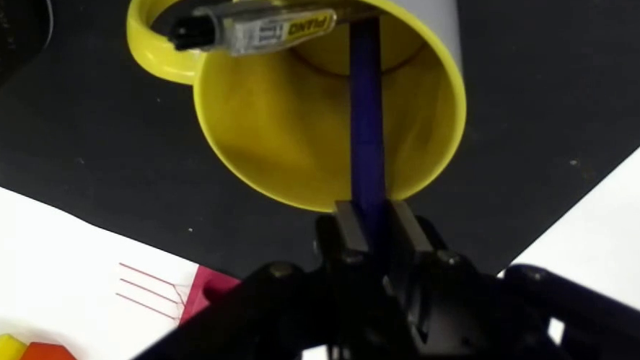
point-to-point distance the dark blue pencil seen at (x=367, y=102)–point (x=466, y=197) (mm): 155
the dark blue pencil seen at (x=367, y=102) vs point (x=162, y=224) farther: point (x=162, y=224)
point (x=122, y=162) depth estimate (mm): 337
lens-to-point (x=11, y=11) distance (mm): 233
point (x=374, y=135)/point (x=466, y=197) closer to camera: point (x=374, y=135)
